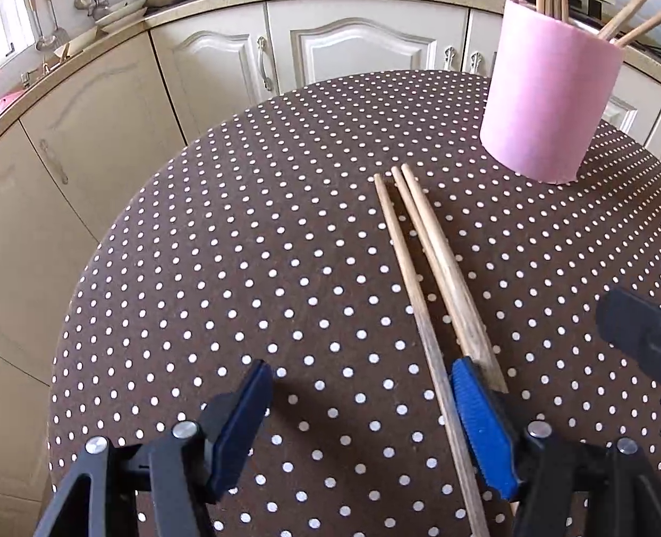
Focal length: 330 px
The depth of the round brown polka-dot table near column 251, row 255 is 147 millimetres.
Between pixel column 376, row 247 and pixel column 203, row 352, the distance is 86 millimetres.
Comparing how far pixel column 376, row 247 and pixel column 391, row 81 are from the camera, the nearer is pixel column 376, row 247.
Going straight from the round brown polka-dot table near column 251, row 255 to the pink holder near column 551, row 90 covers 173 millimetres.
In camera coordinates, the pink holder near column 551, row 90 has a depth of 120 millimetres.
The distance from the camera to pixel column 515, row 28 comes out to 113 millimetres.
